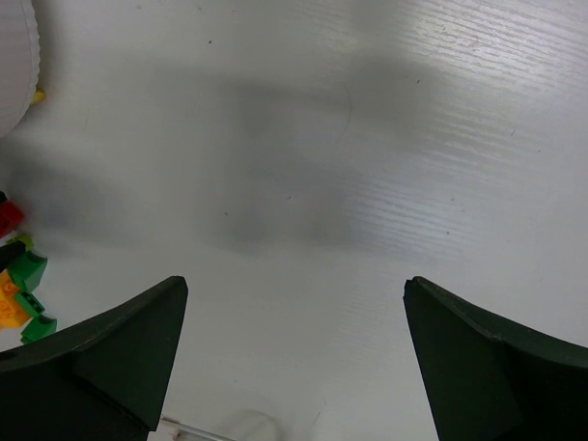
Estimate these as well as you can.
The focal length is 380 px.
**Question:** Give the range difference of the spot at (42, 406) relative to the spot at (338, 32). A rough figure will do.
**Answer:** -4 inches

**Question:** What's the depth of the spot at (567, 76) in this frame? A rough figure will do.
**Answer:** 6 inches

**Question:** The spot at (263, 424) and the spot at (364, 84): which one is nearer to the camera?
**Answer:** The spot at (364, 84)

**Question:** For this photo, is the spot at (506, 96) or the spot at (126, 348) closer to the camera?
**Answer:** The spot at (126, 348)

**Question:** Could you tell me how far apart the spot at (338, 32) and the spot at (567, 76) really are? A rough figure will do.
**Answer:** 4 inches

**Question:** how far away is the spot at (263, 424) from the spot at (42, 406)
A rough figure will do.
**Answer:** 12 inches

